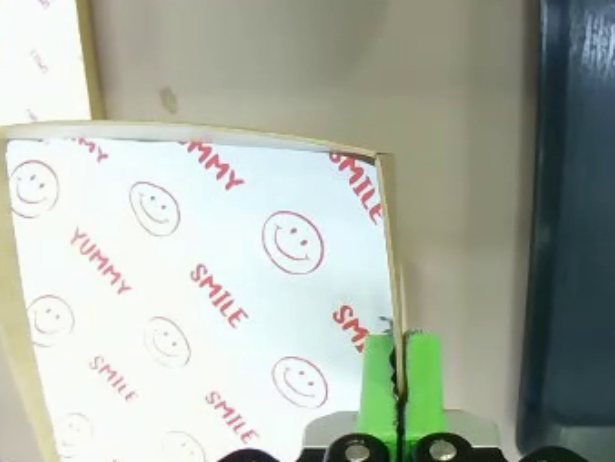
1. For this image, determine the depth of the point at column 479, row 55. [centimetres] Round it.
Approximately 35 centimetres.
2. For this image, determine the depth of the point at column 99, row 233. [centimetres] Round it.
Approximately 18 centimetres.
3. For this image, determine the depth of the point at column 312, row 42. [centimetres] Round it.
Approximately 37 centimetres.
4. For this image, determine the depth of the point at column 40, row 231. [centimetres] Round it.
Approximately 18 centimetres.
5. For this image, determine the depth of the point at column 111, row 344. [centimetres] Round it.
Approximately 19 centimetres.
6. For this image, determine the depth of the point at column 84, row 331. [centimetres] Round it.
Approximately 19 centimetres.
